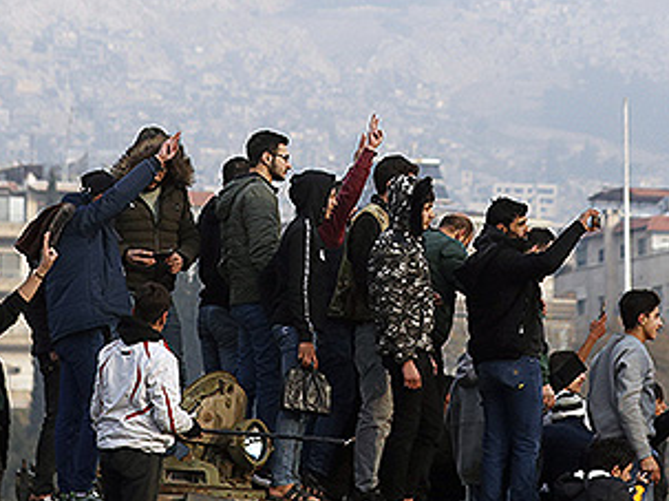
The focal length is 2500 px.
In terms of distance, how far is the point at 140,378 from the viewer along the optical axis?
13.7m

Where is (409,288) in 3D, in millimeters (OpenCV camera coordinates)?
(459, 231, 15382)

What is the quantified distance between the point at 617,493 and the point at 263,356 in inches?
106

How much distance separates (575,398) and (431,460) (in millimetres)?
1569

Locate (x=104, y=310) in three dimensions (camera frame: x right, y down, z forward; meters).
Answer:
(-1.40, 0.36, 15.26)

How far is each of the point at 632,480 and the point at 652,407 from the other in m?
0.76

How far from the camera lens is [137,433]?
13.7m

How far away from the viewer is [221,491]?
1478 centimetres

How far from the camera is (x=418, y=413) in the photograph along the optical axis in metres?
15.5

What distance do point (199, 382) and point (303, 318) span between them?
2.63 ft

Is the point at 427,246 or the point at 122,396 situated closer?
the point at 122,396

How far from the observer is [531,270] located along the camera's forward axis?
15600mm

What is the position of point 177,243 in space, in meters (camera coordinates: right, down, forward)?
(-1.02, -0.04, 16.35)

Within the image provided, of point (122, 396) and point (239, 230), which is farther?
point (239, 230)

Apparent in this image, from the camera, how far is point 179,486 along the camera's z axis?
14675 millimetres

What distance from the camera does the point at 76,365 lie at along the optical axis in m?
15.3

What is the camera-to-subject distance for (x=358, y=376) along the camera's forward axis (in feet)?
51.5

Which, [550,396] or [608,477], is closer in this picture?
[608,477]

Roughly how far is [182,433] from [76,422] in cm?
147

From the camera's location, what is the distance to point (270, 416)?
628 inches

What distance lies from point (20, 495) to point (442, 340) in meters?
2.82
